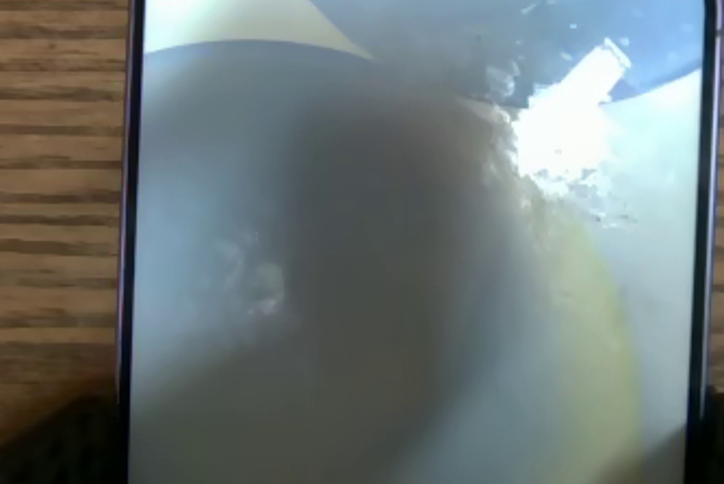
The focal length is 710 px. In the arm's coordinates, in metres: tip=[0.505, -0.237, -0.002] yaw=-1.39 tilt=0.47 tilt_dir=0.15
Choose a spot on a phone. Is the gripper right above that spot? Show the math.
Phone: pixel (419, 233)
Spot straight below the gripper: (380, 439)
Error right in the picture ~ 0.004 m
Error up in the picture ~ 0.028 m
Picture right, in the arm's axes = (cos(yaw), sin(yaw)) = (cos(-1.39), sin(-1.39)) = (0.180, -0.984)
Picture up, in the arm's axes = (-sin(yaw), cos(yaw)) = (0.984, 0.180)
Move = error right * picture right + error up * picture up = 0.004 * (0.180, -0.984) + 0.028 * (0.984, 0.180) = (0.028, 0.001) m
Goal = tip + move = (0.505, -0.237) + (0.028, 0.001) = (0.533, -0.236) m
Length of the move = sqrt(0.028**2 + 0.001**2) = 0.028 m
Lined up (within 0.02 m)? 0.028 >= 0.02, so no
